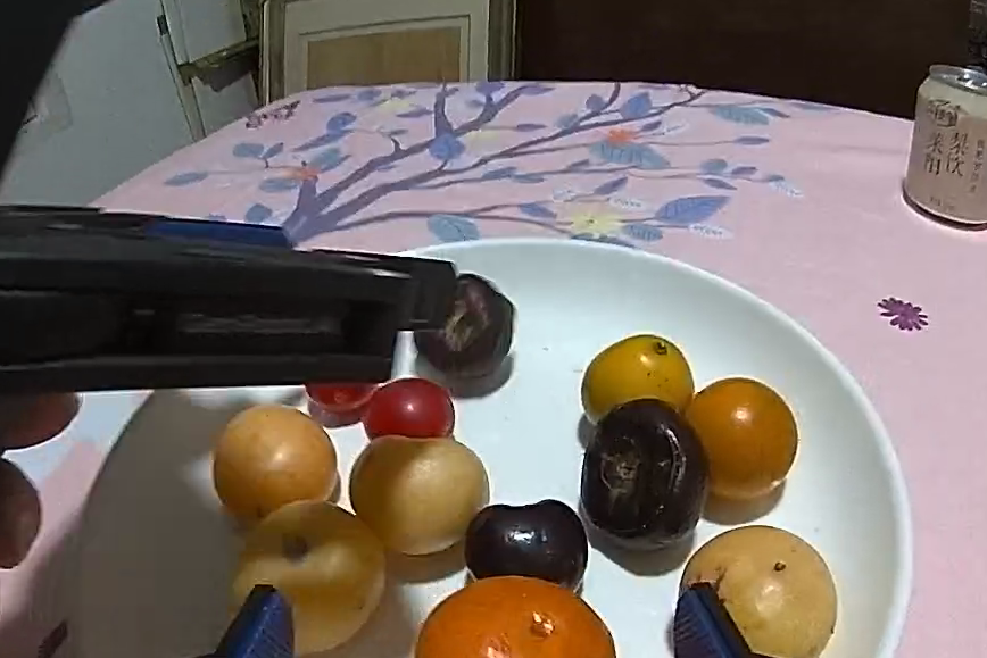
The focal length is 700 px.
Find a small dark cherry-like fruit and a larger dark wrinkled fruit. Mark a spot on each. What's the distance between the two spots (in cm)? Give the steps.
Small dark cherry-like fruit: at (524, 542), depth ≈ 18.4 cm
Larger dark wrinkled fruit: at (641, 474), depth ≈ 19.1 cm
Offset across the image ≈ 3.7 cm
Depth offset = 19.1 − 18.4 = 0.7 cm
Straight-line distance = √(offset across the image² + depth offset²) = √(3.7² + 0.7²) = 3.8 cm
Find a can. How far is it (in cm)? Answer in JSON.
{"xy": [959, 144], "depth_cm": 31.7}
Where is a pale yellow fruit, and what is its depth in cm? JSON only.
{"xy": [762, 591], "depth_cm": 14.7}
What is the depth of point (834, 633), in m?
0.16
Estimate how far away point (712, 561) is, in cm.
15.9
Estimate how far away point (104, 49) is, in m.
1.15
